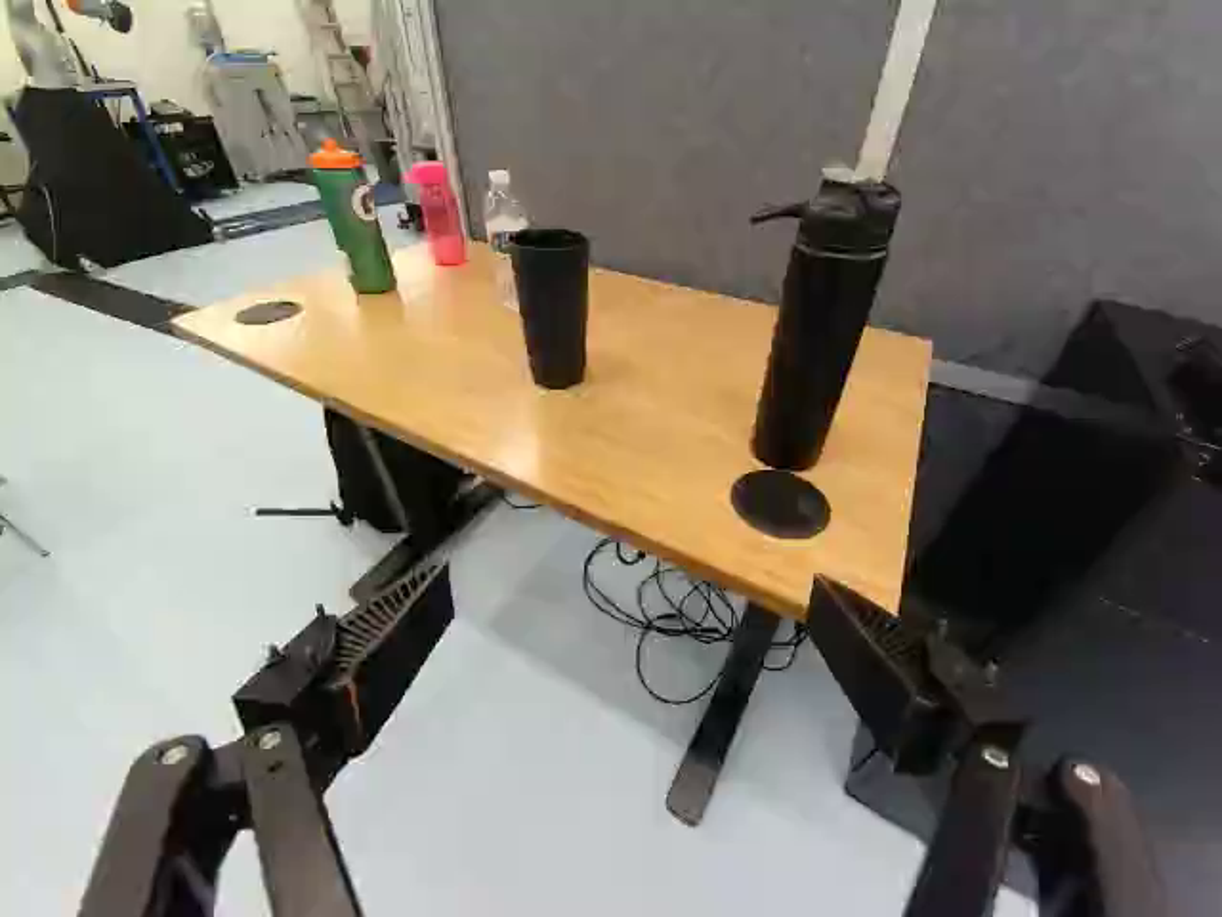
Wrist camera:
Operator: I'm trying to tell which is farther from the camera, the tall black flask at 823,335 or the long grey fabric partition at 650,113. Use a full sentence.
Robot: Given the tall black flask at 823,335 and the long grey fabric partition at 650,113, the farther one from the lens is the long grey fabric partition.
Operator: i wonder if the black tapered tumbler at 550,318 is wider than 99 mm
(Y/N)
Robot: N.
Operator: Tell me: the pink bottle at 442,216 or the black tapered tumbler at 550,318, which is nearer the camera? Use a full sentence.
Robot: Between the pink bottle at 442,216 and the black tapered tumbler at 550,318, the one more in the foreground is the black tapered tumbler.
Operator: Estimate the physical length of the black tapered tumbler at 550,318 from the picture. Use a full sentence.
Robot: The estimate for the length of the black tapered tumbler at 550,318 is 183 mm.
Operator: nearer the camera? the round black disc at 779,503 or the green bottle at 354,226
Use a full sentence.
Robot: For the round black disc at 779,503 versus the green bottle at 354,226, closer to the camera is the round black disc.
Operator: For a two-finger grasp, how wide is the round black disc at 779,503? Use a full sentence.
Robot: The round black disc at 779,503 has a width of 94 mm.
